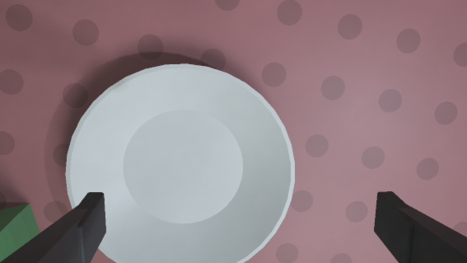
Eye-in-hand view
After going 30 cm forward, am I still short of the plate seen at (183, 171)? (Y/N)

N.

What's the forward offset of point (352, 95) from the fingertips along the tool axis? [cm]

15.7 cm.

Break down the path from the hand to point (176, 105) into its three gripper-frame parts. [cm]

3.7 cm left, 0.8 cm up and 14.7 cm forward.

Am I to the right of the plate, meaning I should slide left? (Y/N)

Y.

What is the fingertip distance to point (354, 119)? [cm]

Looks like 18.7 cm.

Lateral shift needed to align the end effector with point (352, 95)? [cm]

It comes to 9.8 cm right.

